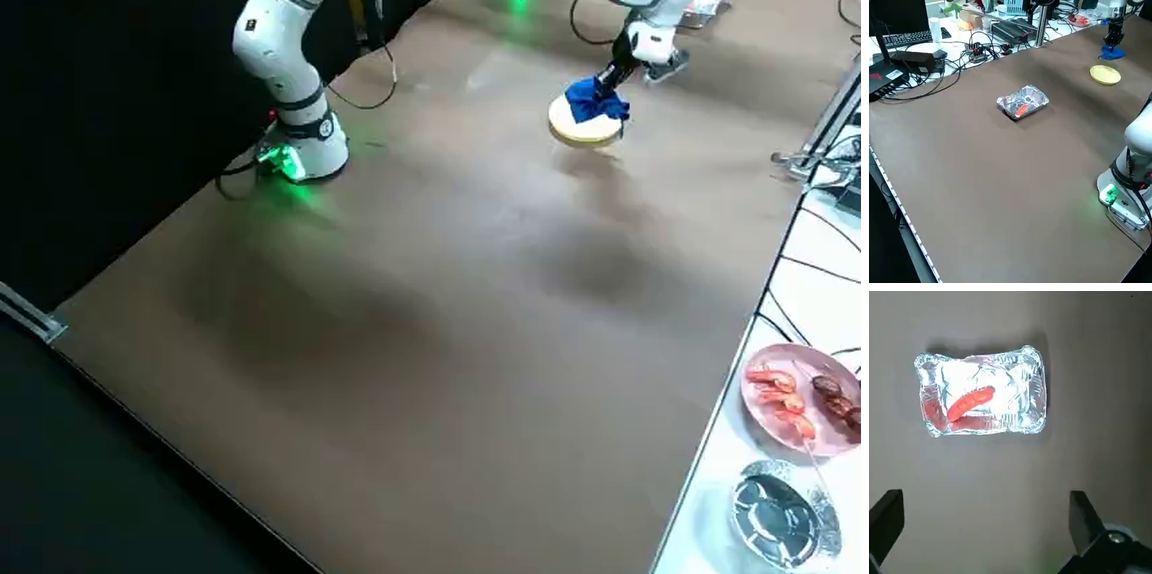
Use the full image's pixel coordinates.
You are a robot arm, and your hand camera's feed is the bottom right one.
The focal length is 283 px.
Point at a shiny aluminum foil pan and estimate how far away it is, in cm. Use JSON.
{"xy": [1028, 370], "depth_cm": 51.4}
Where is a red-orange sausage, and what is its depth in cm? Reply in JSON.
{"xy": [971, 404], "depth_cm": 53.2}
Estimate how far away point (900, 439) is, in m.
0.570
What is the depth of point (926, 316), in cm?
51.5
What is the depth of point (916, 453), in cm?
57.6
